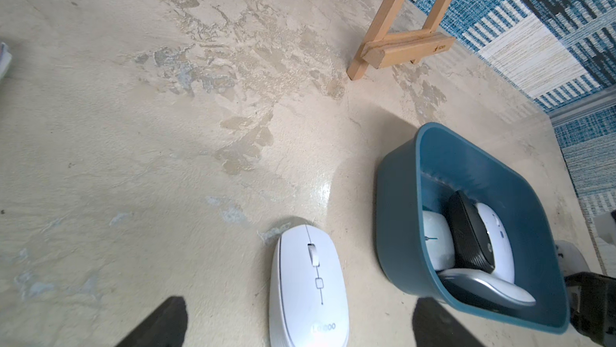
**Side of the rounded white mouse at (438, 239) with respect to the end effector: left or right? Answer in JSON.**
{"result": "right"}

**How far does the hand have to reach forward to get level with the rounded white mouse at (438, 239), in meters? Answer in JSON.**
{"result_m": 0.149}

